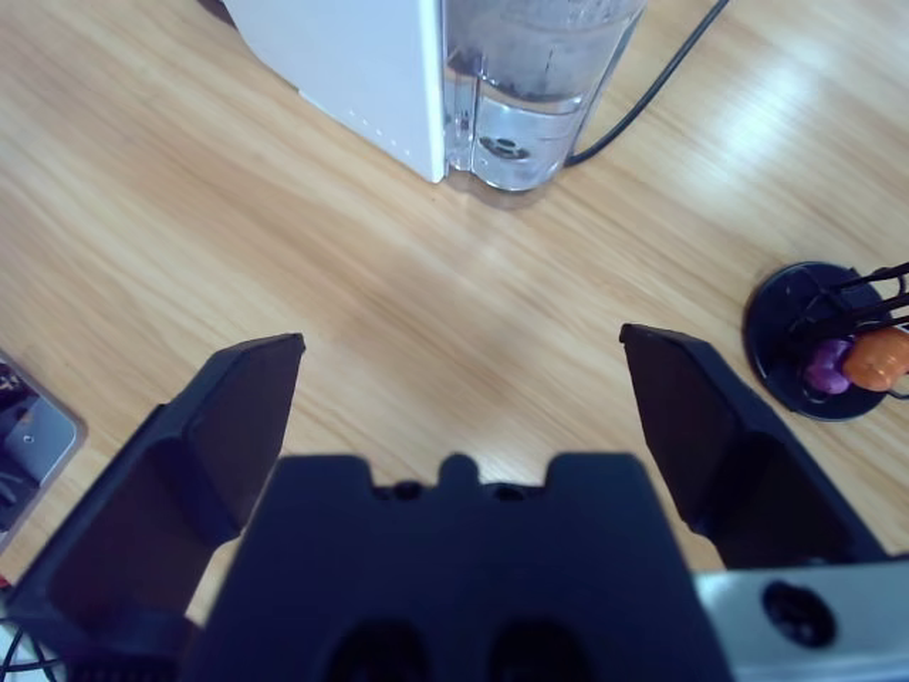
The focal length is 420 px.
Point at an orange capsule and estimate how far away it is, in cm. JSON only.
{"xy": [875, 363], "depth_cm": 22.0}
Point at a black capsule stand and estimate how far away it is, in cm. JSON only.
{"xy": [806, 304], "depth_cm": 28.5}
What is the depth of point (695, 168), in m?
0.31
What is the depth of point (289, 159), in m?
0.30
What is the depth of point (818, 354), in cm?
25.6
